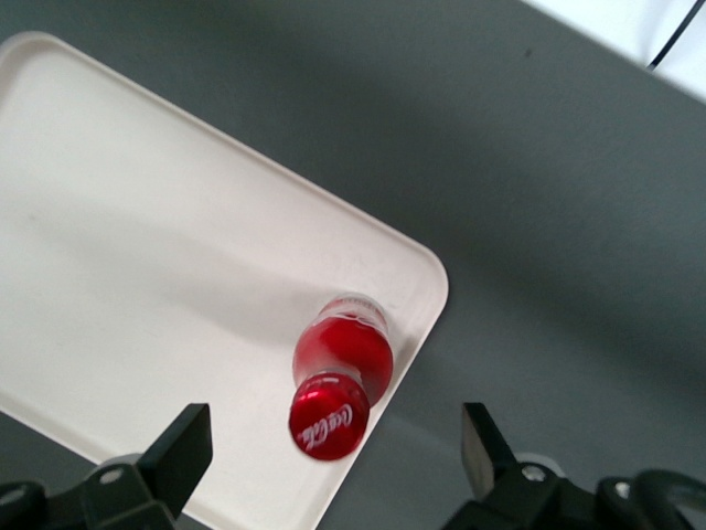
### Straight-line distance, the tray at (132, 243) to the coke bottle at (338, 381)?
about 0.242 meters

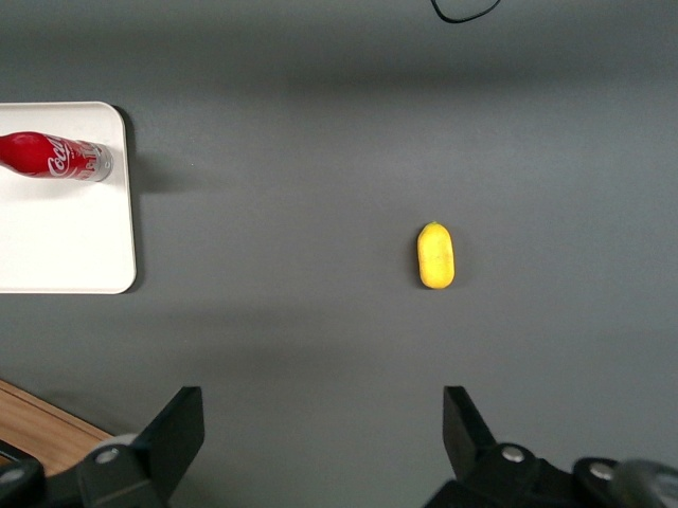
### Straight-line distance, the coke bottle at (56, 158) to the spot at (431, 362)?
about 0.545 meters

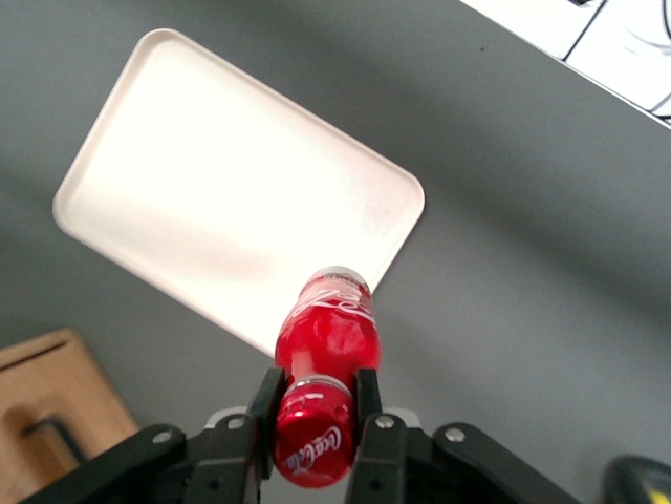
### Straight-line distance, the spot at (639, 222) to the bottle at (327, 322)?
about 0.486 meters

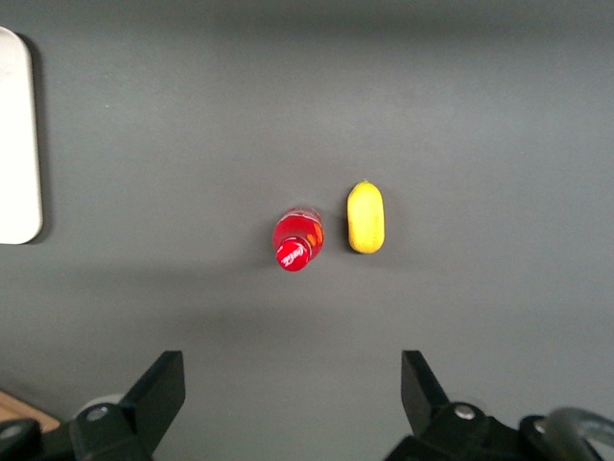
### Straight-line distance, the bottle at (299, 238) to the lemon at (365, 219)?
about 0.143 meters

